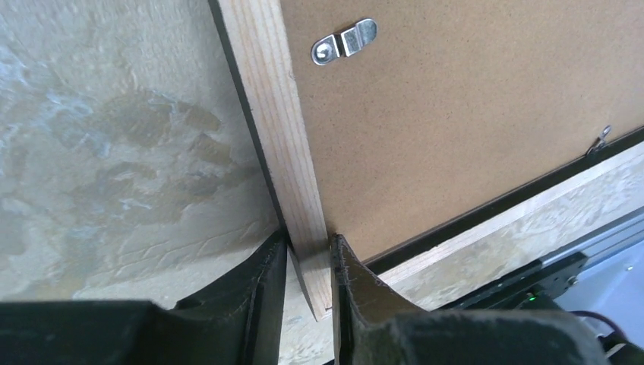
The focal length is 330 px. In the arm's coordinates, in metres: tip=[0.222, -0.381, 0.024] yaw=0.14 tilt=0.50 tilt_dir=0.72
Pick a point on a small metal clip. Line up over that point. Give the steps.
Small metal clip: at (339, 45)
Where the gripper would land: (309, 239)
Gap right in the picture: about 0.011 m
Gap up in the picture: about 0.081 m
Picture right, in the arm's axes = (cos(yaw), sin(yaw)) = (cos(0.14), sin(0.14)) = (0.990, 0.140)
Picture up, in the arm's axes = (-sin(yaw), cos(yaw)) = (-0.140, 0.990)
Move = gap right * picture right + gap up * picture up = 0.011 * (0.990, 0.140) + 0.081 * (-0.140, 0.990) = (0.000, 0.082) m
New position = tip + move = (0.222, -0.381) + (0.000, 0.082) = (0.222, -0.299) m
Distance to move = sqrt(0.000^2 + 0.082^2) = 0.082 m
Lined up before the move (within 0.02 m)? 0.082 >= 0.02, so no
